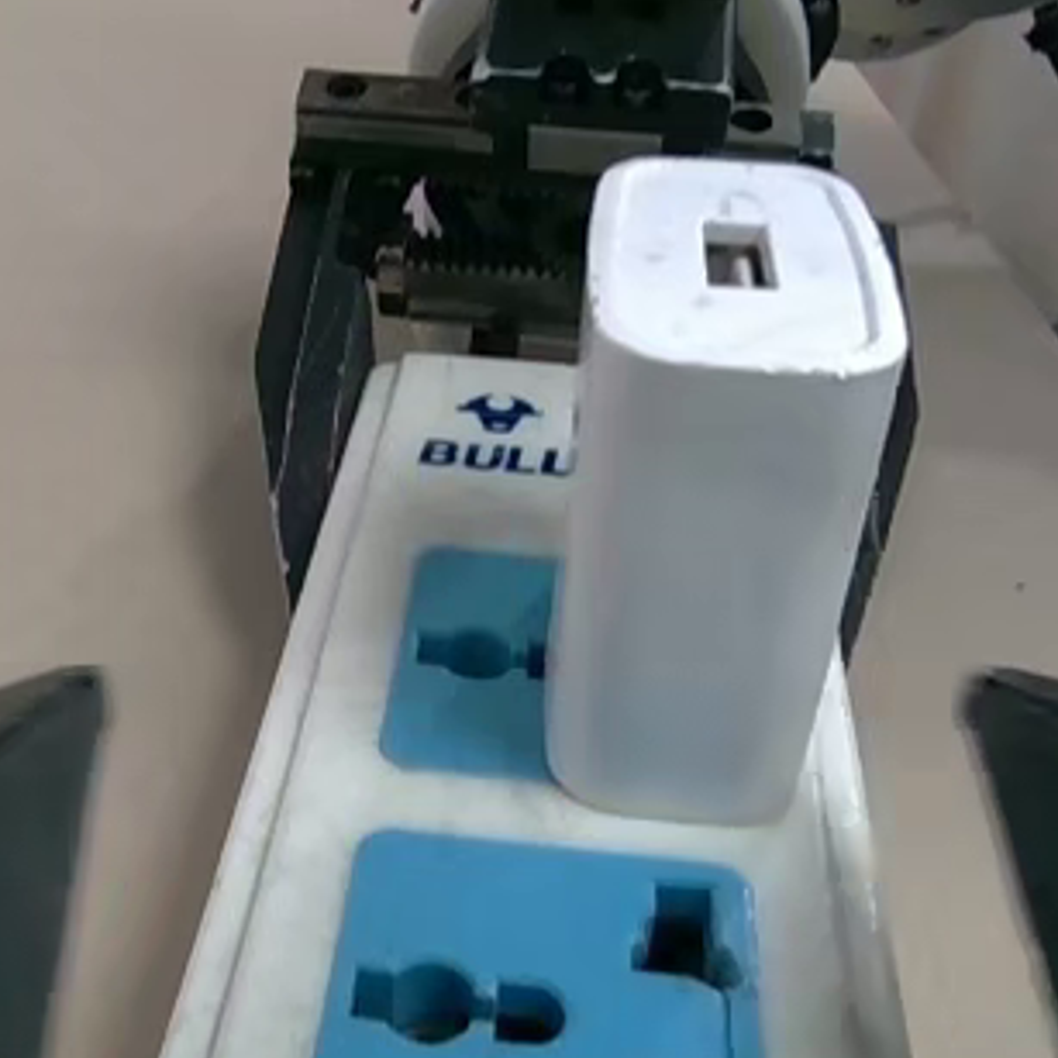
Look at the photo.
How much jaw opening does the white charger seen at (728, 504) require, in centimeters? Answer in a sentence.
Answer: The span of the white charger seen at (728, 504) from edge to edge is 2.3 cm.
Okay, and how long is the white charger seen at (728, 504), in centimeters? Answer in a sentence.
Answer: In real life, the white charger seen at (728, 504) is about 5.9 cm long.
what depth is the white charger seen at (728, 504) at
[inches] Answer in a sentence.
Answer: From where the picture was taken, the white charger seen at (728, 504) is about 4.1 in away.
